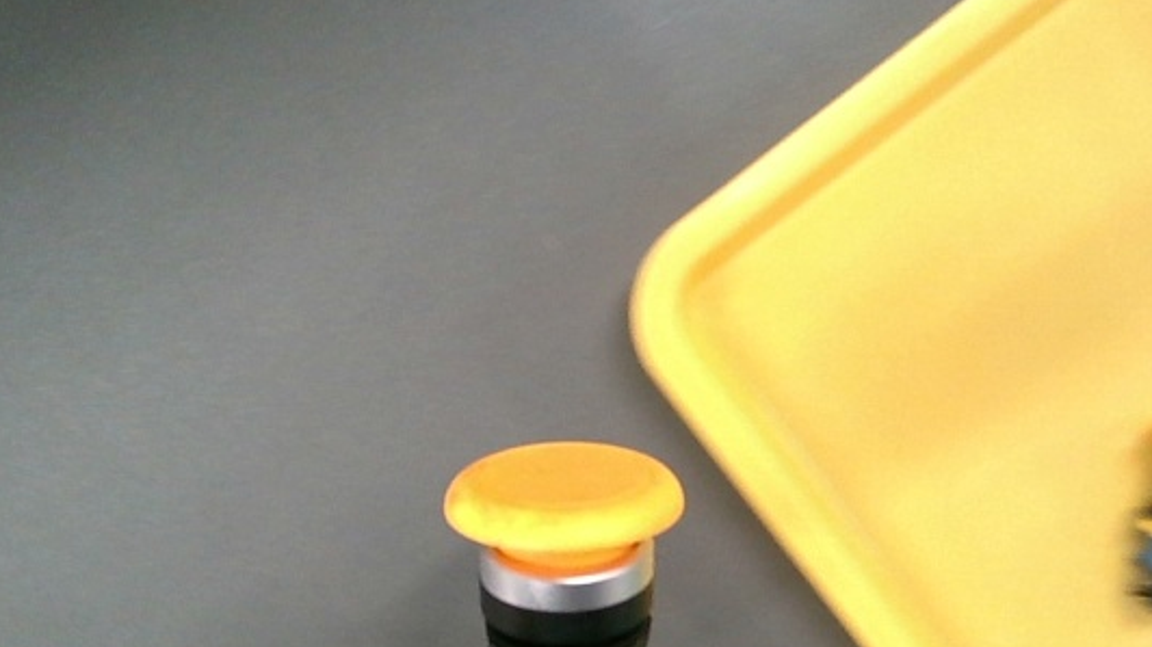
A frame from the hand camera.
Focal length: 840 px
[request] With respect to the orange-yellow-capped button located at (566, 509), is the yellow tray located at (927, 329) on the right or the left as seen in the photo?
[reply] right
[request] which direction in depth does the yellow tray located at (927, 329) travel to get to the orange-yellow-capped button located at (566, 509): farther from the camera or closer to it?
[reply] closer
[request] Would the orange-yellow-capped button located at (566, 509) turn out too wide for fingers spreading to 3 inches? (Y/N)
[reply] N
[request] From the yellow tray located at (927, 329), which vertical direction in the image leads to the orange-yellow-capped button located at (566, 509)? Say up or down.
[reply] down
